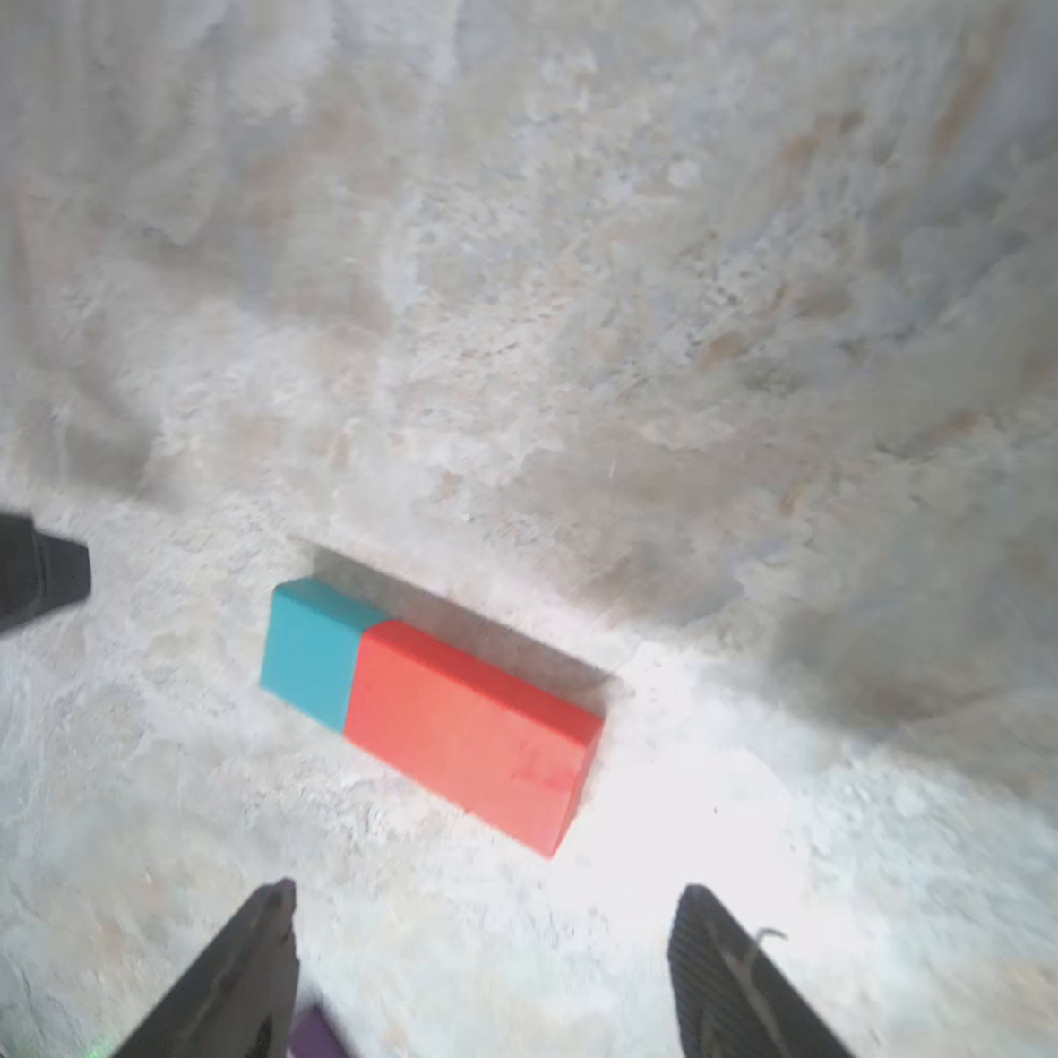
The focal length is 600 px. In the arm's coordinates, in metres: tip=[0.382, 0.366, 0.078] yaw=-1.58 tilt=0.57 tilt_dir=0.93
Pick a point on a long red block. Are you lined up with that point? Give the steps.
Long red block: pixel (464, 726)
Going straight down, the gripper lands at: (573, 784)
Offset right in the picture ≈ -0.027 m
Offset up in the picture ≈ 0.008 m
Picture right, in the arm's axes = (cos(yaw), sin(yaw)) = (cos(-1.58), sin(-1.58)) = (-0.009, -1.000)
Picture up, in the arm's axes = (-sin(yaw), cos(yaw)) = (1.000, -0.009)
Move = offset right × picture right + offset up × picture up = -0.027 × (-0.009, -1.000) + 0.008 × (1.000, -0.009) = (0.008, 0.027) m
Goal = tip + move = (0.382, 0.366) + (0.008, 0.027) = (0.390, 0.393) m
Distance to move = √(0.008² + 0.027²) = 0.028 m
Lined up (within 0.02 m)? 0.028 ≥ 0.02, so no
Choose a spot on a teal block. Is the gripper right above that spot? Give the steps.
Teal block: pixel (321, 622)
Going straight down, the gripper lands at: (573, 784)
Offset right in the picture ≈ -0.069 m
Offset up in the picture ≈ 0.026 m
Picture right, in the arm's axes = (cos(yaw), sin(yaw)) = (cos(-1.58), sin(-1.58)) = (-0.009, -1.000)
Picture up, in the arm's axes = (-sin(yaw), cos(yaw)) = (1.000, -0.009)
Move = offset right × picture right + offset up × picture up = -0.069 × (-0.009, -1.000) + 0.026 × (1.000, -0.009) = (0.027, 0.069) m
Goal = tip + move = (0.382, 0.366) + (0.027, 0.069) = (0.409, 0.435) m
Distance to move = √(0.027² + 0.069²) = 0.074 m
Lined up (within 0.02 m)? 0.074 ≥ 0.02, so no
